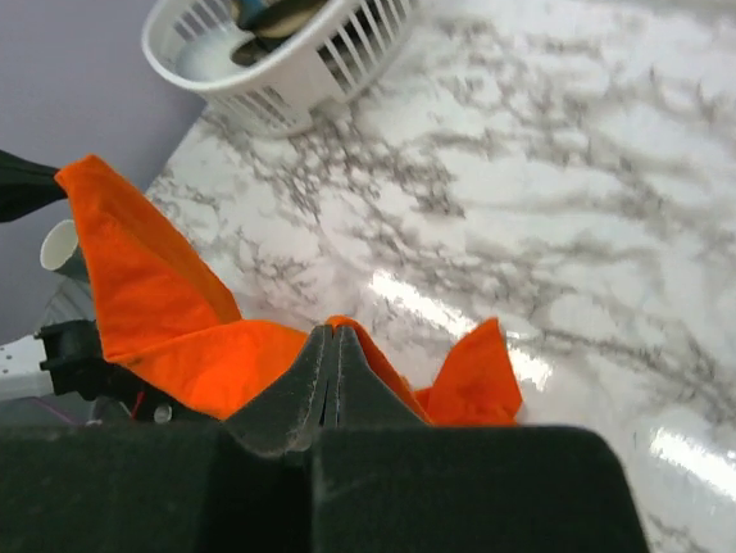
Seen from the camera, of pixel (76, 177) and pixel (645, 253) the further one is pixel (645, 253).
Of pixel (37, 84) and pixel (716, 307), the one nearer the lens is pixel (716, 307).
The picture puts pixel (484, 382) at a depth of 19.9 inches.
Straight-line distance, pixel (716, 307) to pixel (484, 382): 8.7 inches.
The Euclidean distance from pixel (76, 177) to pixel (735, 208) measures 23.2 inches.
